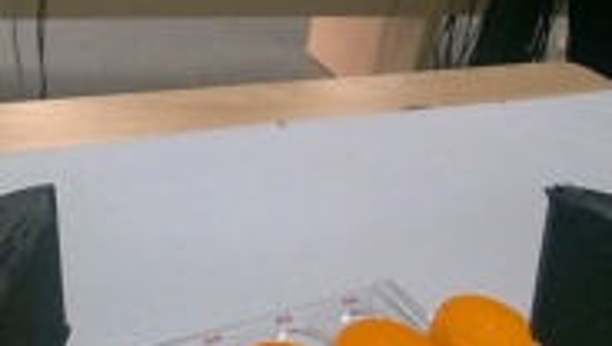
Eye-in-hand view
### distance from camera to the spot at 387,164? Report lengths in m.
0.465 m

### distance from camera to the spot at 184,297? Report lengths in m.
0.319 m

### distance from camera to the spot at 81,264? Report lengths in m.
0.324 m

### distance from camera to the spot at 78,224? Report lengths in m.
0.350 m

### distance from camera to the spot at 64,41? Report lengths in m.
2.250 m

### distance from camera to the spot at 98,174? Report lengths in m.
0.393 m

